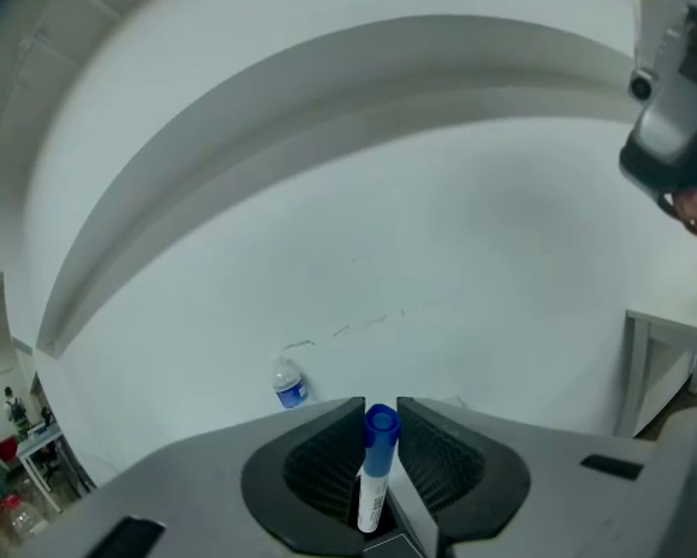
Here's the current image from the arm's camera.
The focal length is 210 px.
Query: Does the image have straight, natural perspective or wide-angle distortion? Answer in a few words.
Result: Strong wide-angle distortion
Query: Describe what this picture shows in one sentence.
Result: A gripper with dark fingers holds a blue and white marker in front of a white surface, with a clear plastic bottle beyond it and parts of a room visible at the edges.
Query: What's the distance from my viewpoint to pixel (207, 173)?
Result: 41.3 centimeters
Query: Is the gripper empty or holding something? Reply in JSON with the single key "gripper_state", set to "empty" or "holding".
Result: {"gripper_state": "holding"}
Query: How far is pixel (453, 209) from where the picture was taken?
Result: 35.0 centimeters
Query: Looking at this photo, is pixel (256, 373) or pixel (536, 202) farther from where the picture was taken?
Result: pixel (256, 373)
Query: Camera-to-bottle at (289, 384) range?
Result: 37.8 centimeters
